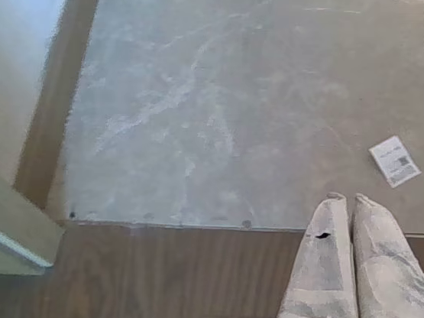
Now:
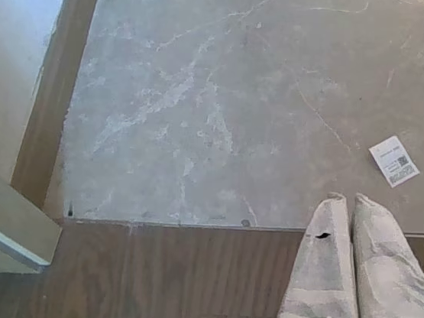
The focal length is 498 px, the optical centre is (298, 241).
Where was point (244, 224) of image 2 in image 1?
[245, 225]
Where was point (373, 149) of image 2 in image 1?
[373, 149]
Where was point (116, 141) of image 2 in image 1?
[118, 142]
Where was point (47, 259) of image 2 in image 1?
[50, 261]
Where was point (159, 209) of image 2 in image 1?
[160, 210]
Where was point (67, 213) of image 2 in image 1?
[69, 215]
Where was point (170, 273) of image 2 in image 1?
[172, 274]
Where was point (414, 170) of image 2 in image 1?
[415, 170]
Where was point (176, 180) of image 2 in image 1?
[178, 181]
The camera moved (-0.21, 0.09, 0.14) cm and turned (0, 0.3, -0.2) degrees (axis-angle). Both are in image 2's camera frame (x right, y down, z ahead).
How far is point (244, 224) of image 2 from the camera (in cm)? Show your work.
Same point in image 1: (245, 225)
Lens distortion: small
With the camera's turn undone = (245, 225) rotated by (0, -0.3, 0.2) degrees = (242, 225)
Parallax in x = 242 - 244 = -2 px, too small to triangulate
Depth ≈ 74.8 cm
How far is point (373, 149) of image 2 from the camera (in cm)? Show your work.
Same point in image 1: (373, 149)
Lens distortion: small
With the camera's turn undone = (373, 149) rotated by (0, -0.3, 0.2) degrees = (371, 149)
Parallax in x = 371 - 373 = -2 px, too small to triangulate
Depth ≈ 79.1 cm
